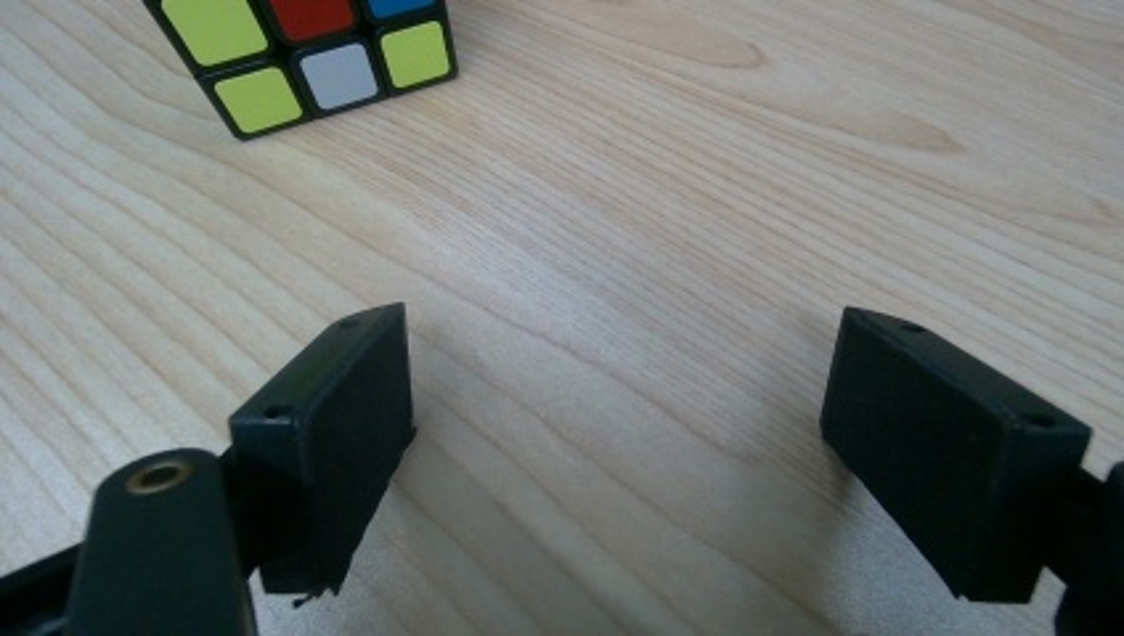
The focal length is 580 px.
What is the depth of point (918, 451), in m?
0.07
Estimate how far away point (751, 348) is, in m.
0.11
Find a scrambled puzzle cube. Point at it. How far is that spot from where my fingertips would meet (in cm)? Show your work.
Where the fingertips would meet: at (606, 362), depth ≈ 11.2 cm
Scrambled puzzle cube: at (290, 59), depth ≈ 12.2 cm
Forward = object depth − fingertip depth = 12.2 − 11.2 = 1.0 cm
Right of the fingertips ≈ -6.7 cm
Down from the fingertips ≈ -6.4 cm
Straight-line distance = √(forward² + right² + down²) = √(1.0² + (-6.7)² + (-6.4)²) = 9.3 cm
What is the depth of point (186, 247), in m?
0.12
